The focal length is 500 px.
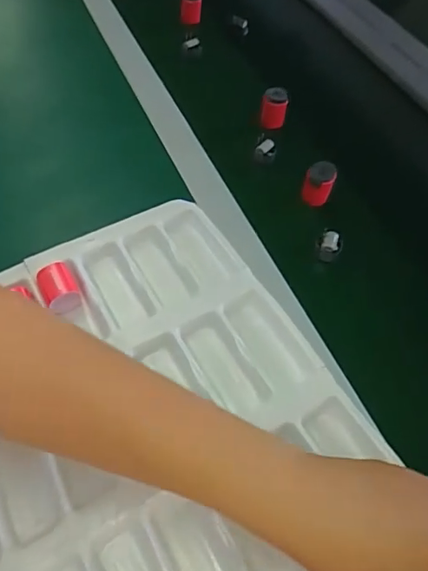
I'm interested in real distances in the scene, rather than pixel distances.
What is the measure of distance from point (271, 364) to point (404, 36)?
23.77 inches

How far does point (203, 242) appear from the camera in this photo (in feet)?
1.589

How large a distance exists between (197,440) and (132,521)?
11.6cm

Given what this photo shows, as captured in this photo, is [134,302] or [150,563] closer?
[150,563]

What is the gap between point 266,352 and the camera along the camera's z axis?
43.4 centimetres

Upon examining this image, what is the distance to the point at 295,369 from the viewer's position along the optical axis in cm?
42.7

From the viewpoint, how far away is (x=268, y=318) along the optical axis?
0.449 meters

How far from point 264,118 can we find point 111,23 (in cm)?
30.5

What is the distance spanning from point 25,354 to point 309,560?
19.2cm

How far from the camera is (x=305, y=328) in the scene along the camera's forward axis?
0.454 metres

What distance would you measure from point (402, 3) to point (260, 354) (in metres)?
1.260

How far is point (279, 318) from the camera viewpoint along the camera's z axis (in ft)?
1.473

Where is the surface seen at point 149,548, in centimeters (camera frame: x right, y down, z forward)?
(-4.6, 17.6, 35.4)

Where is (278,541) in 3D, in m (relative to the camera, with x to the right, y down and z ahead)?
(0.032, 0.136, 0.290)

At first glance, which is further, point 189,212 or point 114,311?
point 189,212

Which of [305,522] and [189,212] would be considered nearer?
[305,522]

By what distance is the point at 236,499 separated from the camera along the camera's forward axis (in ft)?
0.935

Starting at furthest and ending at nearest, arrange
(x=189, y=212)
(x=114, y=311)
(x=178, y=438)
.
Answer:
(x=189, y=212), (x=114, y=311), (x=178, y=438)

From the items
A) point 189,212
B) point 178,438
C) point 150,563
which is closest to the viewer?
point 178,438

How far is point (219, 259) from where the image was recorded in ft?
1.564

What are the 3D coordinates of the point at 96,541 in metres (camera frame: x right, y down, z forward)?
(-0.081, 0.171, 0.348)

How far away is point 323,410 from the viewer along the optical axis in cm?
41.2

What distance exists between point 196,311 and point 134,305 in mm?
56
